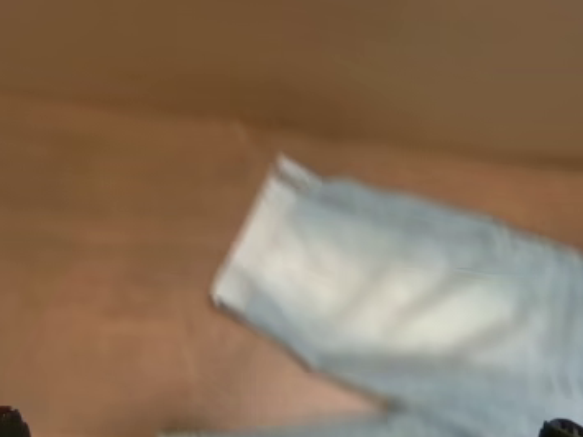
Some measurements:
Point (x=447, y=97) is how far from the camera, in cm? Round it. Answer in JSON. -> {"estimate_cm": 55}
How far is point (x=206, y=245) from point (x=188, y=385), in cm? Round it. Answer in JSON. -> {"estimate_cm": 15}
Compute the depth of point (x=46, y=242) in camera coordinates. Measure in cm. Round it. Answer in JSON. -> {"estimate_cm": 56}
